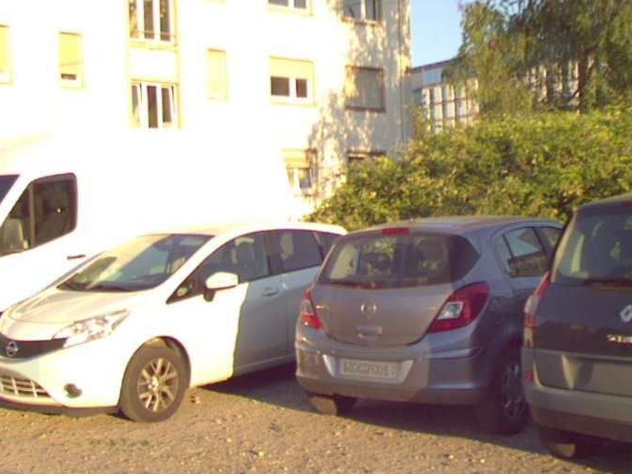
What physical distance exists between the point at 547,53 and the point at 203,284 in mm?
17136

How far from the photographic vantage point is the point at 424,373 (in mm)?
6169

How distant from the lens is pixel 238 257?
343 inches

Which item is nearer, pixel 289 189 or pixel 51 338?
pixel 51 338

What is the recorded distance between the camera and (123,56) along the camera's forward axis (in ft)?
80.1

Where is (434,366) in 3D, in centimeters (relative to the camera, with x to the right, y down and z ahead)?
(77, 82, 610)

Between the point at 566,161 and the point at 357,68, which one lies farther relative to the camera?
the point at 357,68

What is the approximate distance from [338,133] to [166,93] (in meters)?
6.04

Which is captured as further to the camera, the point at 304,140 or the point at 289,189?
the point at 304,140

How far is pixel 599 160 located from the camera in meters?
11.3

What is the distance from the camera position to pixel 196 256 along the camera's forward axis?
7826 millimetres

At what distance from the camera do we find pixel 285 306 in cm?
687

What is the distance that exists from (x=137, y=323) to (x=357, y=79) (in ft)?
79.8

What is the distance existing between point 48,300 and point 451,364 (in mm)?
3489

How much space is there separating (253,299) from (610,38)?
1397 centimetres

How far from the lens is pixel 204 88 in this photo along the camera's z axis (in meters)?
26.5

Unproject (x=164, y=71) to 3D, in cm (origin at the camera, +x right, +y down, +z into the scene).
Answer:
(-412, -441, 2539)

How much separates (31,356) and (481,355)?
11.2 feet

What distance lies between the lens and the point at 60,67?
2364 cm

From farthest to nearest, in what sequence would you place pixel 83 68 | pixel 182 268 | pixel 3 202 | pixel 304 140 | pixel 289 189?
pixel 304 140, pixel 83 68, pixel 289 189, pixel 3 202, pixel 182 268

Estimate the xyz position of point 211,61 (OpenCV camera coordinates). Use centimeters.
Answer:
(-300, -493, 2682)

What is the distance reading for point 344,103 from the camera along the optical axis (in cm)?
3010

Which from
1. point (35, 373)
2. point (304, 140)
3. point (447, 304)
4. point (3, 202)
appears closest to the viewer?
point (447, 304)
